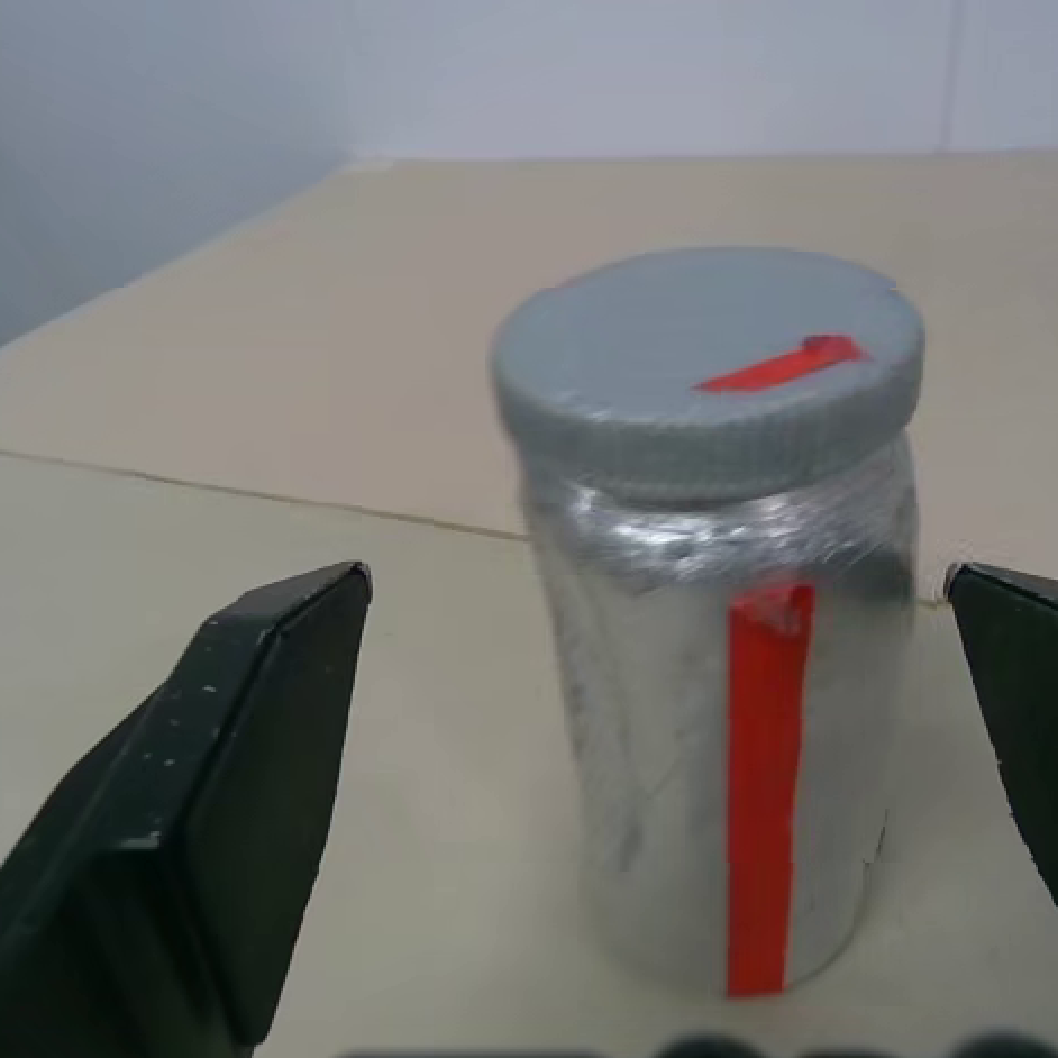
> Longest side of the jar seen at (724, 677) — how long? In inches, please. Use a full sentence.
The estimated length of the jar seen at (724, 677) is 4.3 inches.
